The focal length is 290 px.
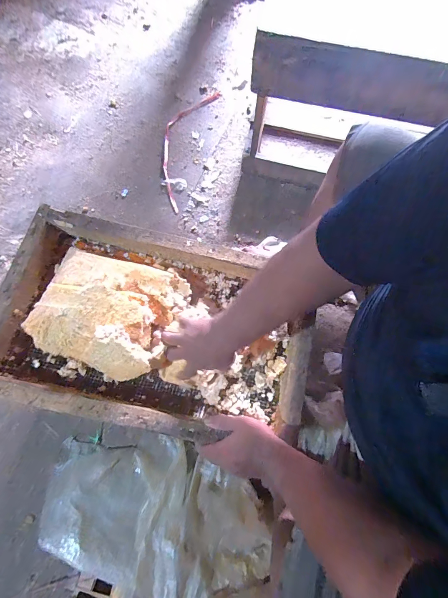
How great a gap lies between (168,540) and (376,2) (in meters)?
1.234

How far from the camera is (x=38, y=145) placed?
97.9cm

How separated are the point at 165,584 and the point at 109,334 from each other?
523mm

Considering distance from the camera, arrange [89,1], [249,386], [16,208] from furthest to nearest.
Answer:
[89,1]
[16,208]
[249,386]

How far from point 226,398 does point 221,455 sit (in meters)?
0.119

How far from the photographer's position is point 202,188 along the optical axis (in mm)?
952

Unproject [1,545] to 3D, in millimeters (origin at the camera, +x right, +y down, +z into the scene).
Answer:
(-506, 560, 668)

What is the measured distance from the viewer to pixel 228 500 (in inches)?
24.43

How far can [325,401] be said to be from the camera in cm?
76.7

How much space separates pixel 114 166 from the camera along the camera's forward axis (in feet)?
3.128

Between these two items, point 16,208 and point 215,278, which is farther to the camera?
point 16,208

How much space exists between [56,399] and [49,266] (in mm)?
275

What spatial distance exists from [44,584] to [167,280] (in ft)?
2.377

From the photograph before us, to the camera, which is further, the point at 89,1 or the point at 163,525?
the point at 89,1

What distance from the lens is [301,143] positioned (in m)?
0.980

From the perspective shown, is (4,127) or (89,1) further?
(89,1)

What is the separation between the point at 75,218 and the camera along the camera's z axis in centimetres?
60.7

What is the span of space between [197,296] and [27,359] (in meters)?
0.365

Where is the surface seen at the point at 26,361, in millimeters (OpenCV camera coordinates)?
(-400, 125, 595)

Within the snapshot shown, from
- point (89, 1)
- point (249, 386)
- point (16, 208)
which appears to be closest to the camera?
point (249, 386)

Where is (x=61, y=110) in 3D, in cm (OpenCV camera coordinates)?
(-55.6, -64.4, 100.8)

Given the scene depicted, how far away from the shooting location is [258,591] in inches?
22.61

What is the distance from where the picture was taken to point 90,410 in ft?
1.674
